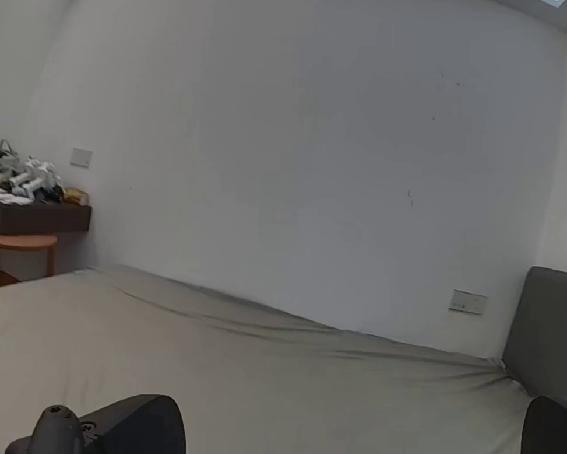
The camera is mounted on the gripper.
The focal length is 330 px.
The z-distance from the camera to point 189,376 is 0.81 metres.
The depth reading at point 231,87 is 1.54 metres.
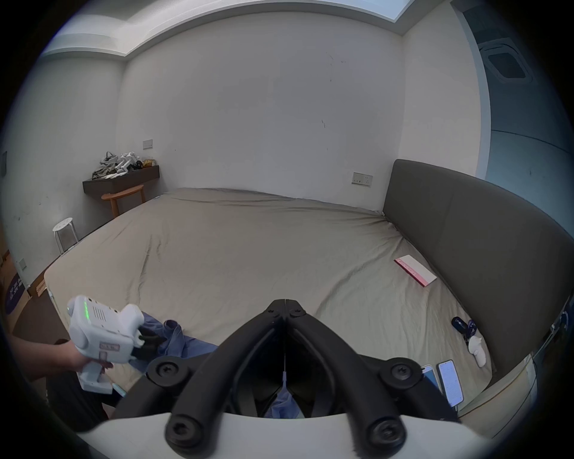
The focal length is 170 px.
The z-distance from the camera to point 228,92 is 1.07 metres.
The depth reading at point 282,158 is 1.31 metres.
